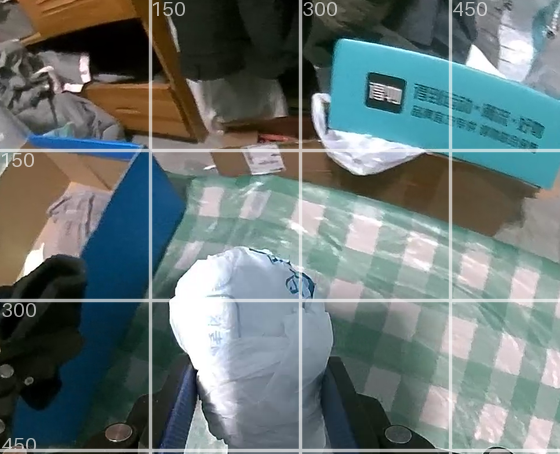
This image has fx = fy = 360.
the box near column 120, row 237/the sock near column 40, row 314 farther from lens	The box.
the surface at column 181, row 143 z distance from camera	101 centimeters.
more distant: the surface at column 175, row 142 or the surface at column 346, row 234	The surface at column 175, row 142.
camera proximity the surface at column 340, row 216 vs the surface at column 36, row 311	The surface at column 36, row 311.
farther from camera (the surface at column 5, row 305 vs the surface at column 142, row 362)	The surface at column 142, row 362.
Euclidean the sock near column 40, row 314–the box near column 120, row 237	18 centimeters.
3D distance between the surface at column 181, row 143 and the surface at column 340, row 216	77 centimeters.
